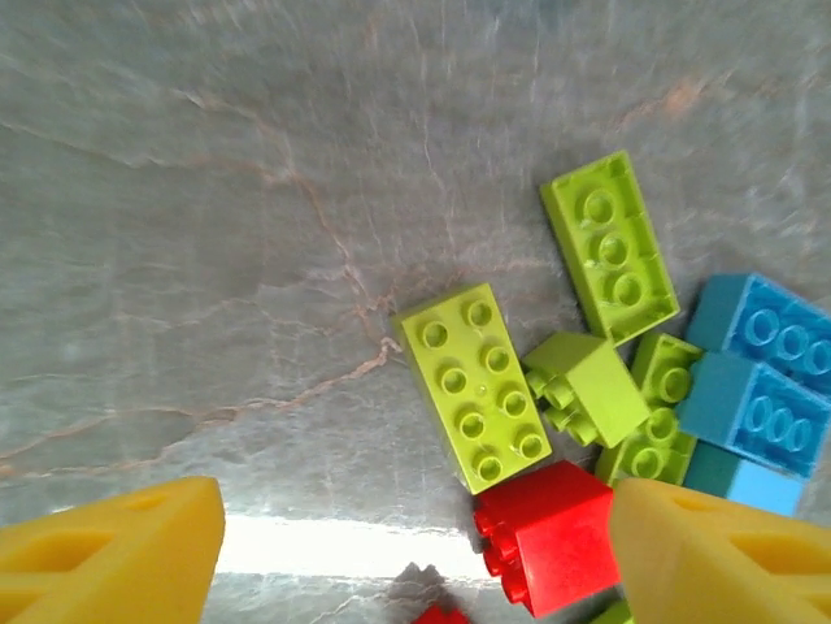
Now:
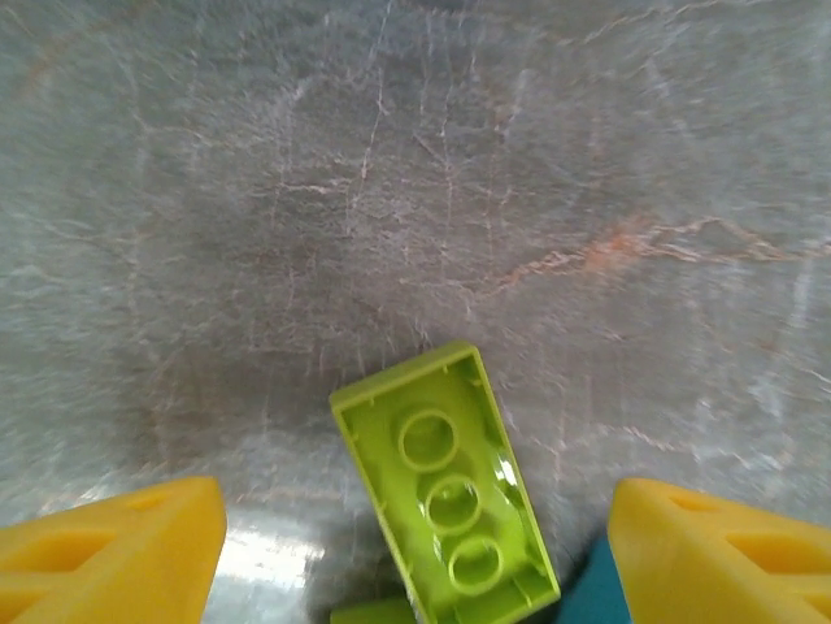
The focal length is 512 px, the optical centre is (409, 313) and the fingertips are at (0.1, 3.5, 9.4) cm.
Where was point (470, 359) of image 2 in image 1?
[621, 159]
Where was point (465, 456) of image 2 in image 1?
[617, 225]
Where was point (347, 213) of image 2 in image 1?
[530, 91]
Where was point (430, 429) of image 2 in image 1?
[599, 203]
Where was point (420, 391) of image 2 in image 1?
[594, 177]
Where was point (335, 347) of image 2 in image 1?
[535, 171]
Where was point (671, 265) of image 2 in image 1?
[716, 103]
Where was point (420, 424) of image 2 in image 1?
[595, 197]
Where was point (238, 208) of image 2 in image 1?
[474, 93]
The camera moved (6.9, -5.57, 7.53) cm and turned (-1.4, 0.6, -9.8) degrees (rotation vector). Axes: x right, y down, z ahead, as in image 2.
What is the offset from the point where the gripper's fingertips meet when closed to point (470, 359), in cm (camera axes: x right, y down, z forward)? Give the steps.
Same point in image 1: (621, 159)
Lens distortion: small
Without the rotation = (621, 159) rotated by (1.4, -0.6, 9.8) degrees = (640, 184)
Parallax in y = 184 − 359 = -175 px
Pixels from centre = 184 − 313 = -129 px
Depth = (focal length × move down − pixels from centre × move ahead) ÷ parallax = (512 × (-5.57) − (-129) × 7.53) ÷ (-175) = (-2851.84 − (-971.37)) ÷ (-175) = -1880.47 ÷ (-175) = 10.7 cm
Right of the camera = (x − centre x) × depth ÷ focal length = (470 − 409) × 10.7 ÷ 512 = 1.3 cm
Down from the camera = (y − centre y) × depth ÷ focal length = (359 − 313) × 10.7 ÷ 512 = 1.0 cm
Offset = (right, down, depth) − fingertips = (1.3, 1.0, 10.7) − (0.1, 3.5, 9.4) = (1.2, -2.5, 1.3) cm
Between the fingers? no
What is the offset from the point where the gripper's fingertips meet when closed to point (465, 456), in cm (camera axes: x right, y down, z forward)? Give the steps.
Same point in image 1: (617, 225)
Lens distortion: small
Without the rotation = (617, 225) rotated by (1.4, -0.6, 9.8) degrees = (625, 249)
Parallax in y = 249 − 456 = -207 px
Pixels from centre = 249 − 313 = -64 px
Depth = (focal length × move down − pixels from centre × move ahead) ÷ parallax = (512 × (-5.57) − (-64) × 7.53) ÷ (-207) = (-2851.84 − (-481.92)) ÷ (-207) = -2369.92 ÷ (-207) = 11.4 cm
Right of the camera = (x − centre x) × depth ÷ focal length = (465 − 409) × 11.4 ÷ 512 = 1.2 cm
Down from the camera = (y − centre y) × depth ÷ focal length = (456 − 313) × 11.4 ÷ 512 = 3.2 cm
Offset = (right, down, depth) − fingertips = (1.2, 3.2, 11.4) − (0.1, 3.5, 9.4) = (1.1, -0.3, 2.0) cm
Between the fingers? no
